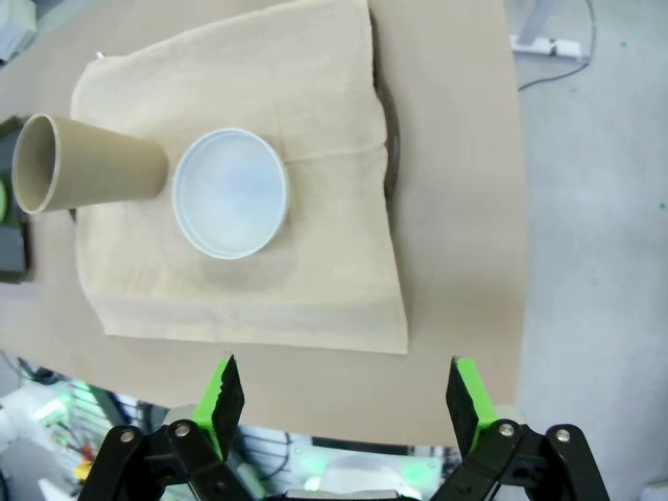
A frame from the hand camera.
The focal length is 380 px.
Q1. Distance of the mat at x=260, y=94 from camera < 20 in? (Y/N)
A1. Y

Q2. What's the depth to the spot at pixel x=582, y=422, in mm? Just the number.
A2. 1126

